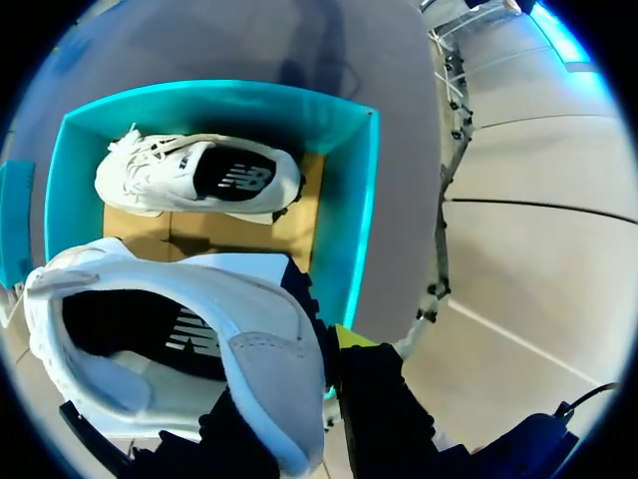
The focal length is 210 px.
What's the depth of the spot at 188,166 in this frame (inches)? 5.6
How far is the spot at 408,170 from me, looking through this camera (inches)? 13.1
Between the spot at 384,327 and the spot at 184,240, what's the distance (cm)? 37.3
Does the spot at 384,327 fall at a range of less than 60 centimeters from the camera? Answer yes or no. yes
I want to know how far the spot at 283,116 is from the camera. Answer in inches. 7.0
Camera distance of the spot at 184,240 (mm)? 254
